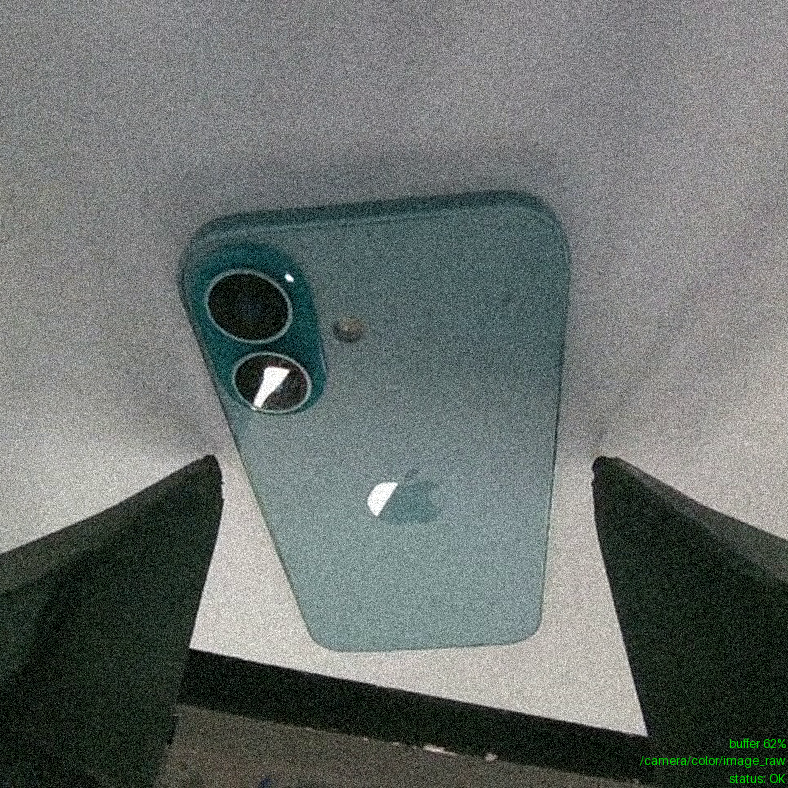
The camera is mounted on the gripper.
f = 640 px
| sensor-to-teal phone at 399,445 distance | 6.1 in. |
